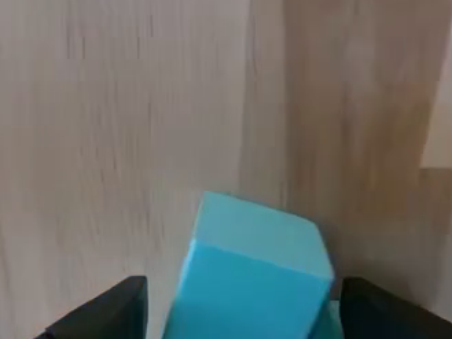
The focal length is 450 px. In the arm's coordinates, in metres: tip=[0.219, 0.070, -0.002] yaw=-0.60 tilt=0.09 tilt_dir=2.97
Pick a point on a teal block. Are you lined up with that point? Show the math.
Teal block: pixel (243, 331)
Spot straight below the gripper: (253, 299)
Gap right in the picture ≈ -0.001 m
Gap up in the picture ≈ 0.002 m
Picture right, in the arm's axes = (cos(yaw), sin(yaw)) = (cos(-0.60), sin(-0.60)) = (0.825, -0.565)
Picture up, in the arm's axes = (-sin(yaw), cos(yaw)) = (0.565, 0.825)
Move = gap right × picture right + gap up × picture up = -0.001 × (0.825, -0.565) + 0.002 × (0.565, 0.825) = (0.000, 0.002) m
Target = tip + move = (0.219, 0.070) + (0.000, 0.002) = (0.219, 0.072) m
Distance to move = √(0.000² + 0.002²) = 0.002 m
Lined up (within 0.02 m)? 0.002 < 0.02, so yes
